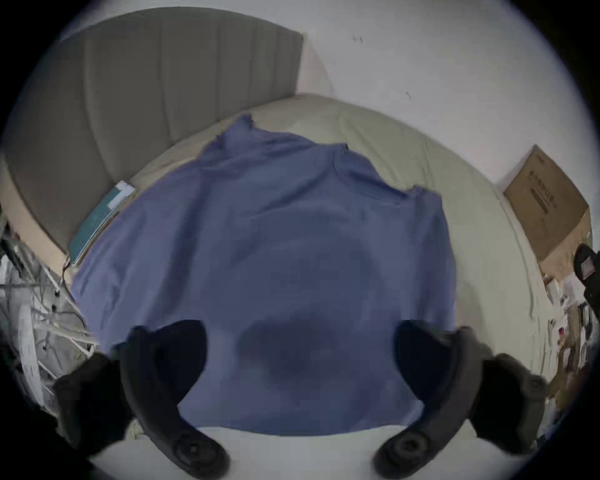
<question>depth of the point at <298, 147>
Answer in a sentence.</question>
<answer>The point at <298, 147> sits 11.5 in from the camera.</answer>
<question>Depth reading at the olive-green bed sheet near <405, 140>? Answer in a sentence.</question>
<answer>The olive-green bed sheet near <405, 140> has a depth from the camera of 19.2 in.</answer>
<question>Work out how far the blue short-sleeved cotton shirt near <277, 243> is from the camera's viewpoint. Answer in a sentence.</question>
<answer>From the look of it, the blue short-sleeved cotton shirt near <277, 243> is 6.7 in from the camera.</answer>
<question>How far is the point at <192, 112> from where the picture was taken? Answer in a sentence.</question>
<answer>Measured from the camera, the point at <192, 112> is 10.9 in away.</answer>
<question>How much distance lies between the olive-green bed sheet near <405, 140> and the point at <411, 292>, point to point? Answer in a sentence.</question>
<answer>From the olive-green bed sheet near <405, 140> to the point at <411, 292> it is 22.8 in.</answer>
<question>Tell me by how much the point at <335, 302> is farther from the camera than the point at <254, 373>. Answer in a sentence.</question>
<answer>Compared with the point at <254, 373>, the point at <335, 302> is farther from the lens by 1.7 in.</answer>
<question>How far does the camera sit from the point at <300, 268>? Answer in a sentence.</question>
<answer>The distance between the lens and the point at <300, 268> is 6.2 in.</answer>
